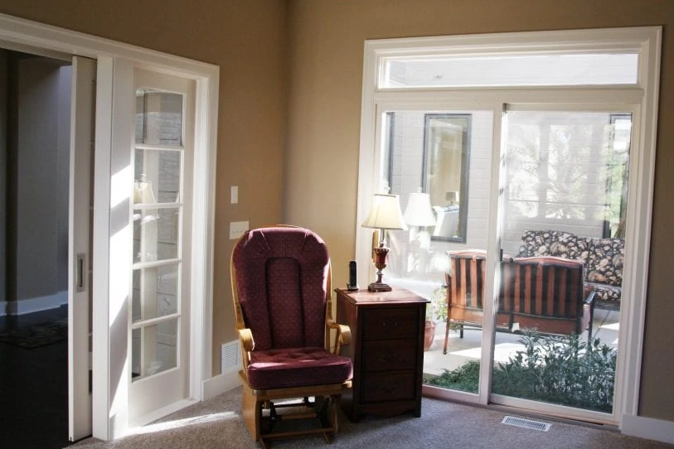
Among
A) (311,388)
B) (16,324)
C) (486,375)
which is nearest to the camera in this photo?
(311,388)

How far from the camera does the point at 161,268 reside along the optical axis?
13.0 ft

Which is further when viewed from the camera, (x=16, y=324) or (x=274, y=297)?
(x=16, y=324)

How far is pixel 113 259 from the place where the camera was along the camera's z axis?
3485 millimetres

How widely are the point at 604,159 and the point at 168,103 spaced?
8.59ft

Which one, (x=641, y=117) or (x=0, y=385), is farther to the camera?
(x=0, y=385)

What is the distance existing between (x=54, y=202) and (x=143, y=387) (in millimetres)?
3403

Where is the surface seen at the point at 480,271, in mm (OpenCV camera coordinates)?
(935, 305, 4204)

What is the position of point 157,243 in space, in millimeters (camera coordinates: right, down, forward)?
(-1061, 109, 3912)

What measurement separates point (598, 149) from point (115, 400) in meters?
3.09

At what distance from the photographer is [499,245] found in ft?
13.6

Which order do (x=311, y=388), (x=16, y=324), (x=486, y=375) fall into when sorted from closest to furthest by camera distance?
(x=311, y=388) < (x=486, y=375) < (x=16, y=324)

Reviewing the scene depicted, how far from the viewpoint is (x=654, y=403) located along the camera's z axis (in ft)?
12.1

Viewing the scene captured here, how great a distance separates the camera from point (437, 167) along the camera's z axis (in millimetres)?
4291

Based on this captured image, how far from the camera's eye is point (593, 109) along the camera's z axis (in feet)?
12.5

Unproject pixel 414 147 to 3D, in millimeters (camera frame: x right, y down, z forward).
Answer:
(527, -523, 4357)

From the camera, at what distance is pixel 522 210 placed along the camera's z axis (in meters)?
4.06

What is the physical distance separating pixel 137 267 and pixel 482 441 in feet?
7.14

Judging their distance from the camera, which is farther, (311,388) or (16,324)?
(16,324)

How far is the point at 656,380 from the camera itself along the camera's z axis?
12.1ft

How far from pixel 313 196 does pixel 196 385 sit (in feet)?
4.92

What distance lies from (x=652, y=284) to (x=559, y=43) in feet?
4.97

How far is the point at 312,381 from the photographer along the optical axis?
138 inches
